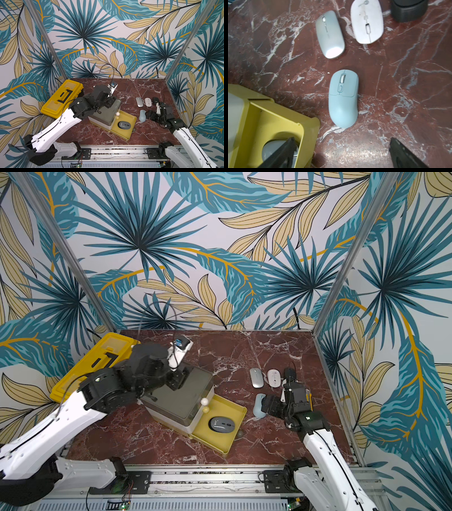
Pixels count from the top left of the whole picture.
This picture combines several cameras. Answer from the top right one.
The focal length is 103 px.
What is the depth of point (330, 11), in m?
0.24
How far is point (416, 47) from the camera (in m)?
0.19
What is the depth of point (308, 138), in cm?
20.1
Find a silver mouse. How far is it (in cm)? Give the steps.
Location: (330, 34)
Endpoints: (323, 13), (336, 57)
Apparent span = √((336 − 323)² + (57 − 13)²) = 46 px
True span ≈ 10.5 cm
Distance from the camera = focal length × true span ÷ apparent span = 103 × 10.5 ÷ 46 = 23.5 cm
